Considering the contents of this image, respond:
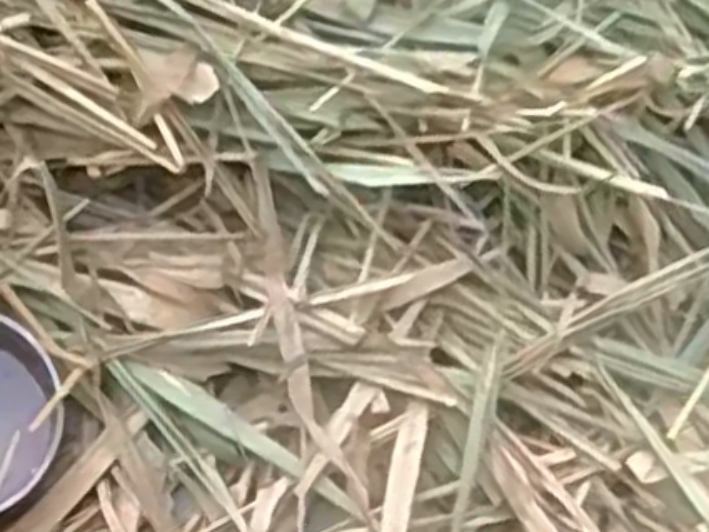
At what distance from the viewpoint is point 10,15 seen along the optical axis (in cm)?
73.0

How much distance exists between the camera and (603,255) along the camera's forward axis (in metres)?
0.823

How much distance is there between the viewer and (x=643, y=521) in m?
0.814

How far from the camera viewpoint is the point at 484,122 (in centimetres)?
71.9

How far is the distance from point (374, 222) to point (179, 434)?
8.33 inches

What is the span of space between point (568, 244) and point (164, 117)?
300 mm

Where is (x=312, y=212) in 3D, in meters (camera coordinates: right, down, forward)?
(-0.031, -0.036, 0.793)

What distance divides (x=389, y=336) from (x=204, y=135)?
186 millimetres

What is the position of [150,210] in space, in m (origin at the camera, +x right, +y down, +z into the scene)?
(-0.153, -0.042, 0.834)

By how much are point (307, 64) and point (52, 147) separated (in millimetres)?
200

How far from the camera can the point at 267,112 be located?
2.357 feet

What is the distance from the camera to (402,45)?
28.83 inches

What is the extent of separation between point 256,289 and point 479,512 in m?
0.228

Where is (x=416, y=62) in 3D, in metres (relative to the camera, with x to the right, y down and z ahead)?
(0.036, -0.126, 0.736)

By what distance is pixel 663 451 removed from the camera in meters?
0.789

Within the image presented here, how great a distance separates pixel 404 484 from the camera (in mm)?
777

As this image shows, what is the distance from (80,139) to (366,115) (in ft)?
0.665

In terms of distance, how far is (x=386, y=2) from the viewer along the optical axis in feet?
2.425
